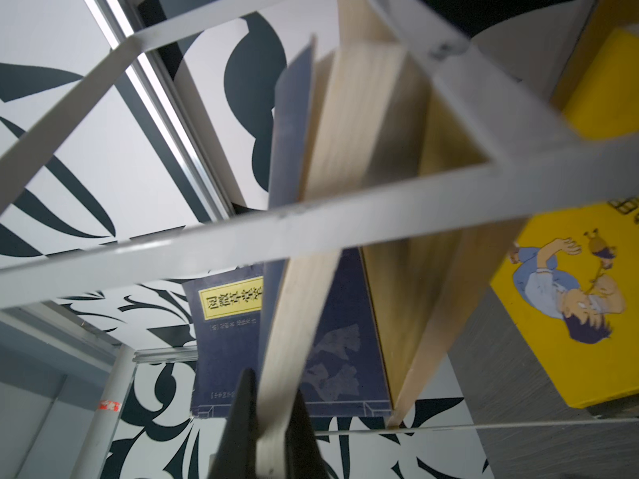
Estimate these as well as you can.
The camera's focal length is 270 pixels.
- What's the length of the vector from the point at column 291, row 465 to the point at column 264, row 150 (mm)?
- About 357 millimetres apart.
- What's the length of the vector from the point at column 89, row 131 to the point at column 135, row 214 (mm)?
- About 137 millimetres apart.
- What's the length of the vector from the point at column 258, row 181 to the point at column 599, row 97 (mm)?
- About 339 millimetres apart.
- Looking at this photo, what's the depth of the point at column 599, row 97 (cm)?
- Approximately 18.6 centimetres.
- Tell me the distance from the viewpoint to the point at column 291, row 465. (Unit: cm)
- Maybe 6.1 centimetres.
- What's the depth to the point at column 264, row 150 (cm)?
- I'd say 36.9 centimetres.
